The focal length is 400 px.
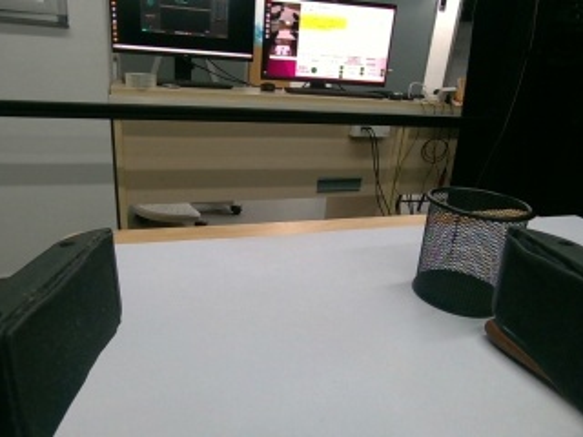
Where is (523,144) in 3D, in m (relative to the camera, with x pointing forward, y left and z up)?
(1.506, -0.848, 0.271)

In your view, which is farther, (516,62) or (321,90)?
(321,90)

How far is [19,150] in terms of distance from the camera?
47.60 inches

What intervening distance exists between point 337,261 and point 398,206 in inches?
57.48

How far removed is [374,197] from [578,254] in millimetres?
1761

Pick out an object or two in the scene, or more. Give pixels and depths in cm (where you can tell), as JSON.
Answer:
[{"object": "brush", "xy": [516, 352]}, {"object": "cup", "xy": [467, 248], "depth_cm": 34.8}]

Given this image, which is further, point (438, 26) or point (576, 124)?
point (438, 26)

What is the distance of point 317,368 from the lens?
0.923ft

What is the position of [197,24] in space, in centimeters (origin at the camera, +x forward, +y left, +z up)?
(165.9, 40.3, 83.0)

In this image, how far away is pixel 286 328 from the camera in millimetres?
322

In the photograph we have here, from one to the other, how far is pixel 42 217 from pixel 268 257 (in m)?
1.203

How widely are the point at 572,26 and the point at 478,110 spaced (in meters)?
0.355

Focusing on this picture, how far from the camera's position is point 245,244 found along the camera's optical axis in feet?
1.546

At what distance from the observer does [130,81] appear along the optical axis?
51.16 inches

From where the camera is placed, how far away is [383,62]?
1.903m

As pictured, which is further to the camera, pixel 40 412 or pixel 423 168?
pixel 423 168

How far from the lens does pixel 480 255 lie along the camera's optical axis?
34.8 centimetres

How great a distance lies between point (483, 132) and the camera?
1.511 meters
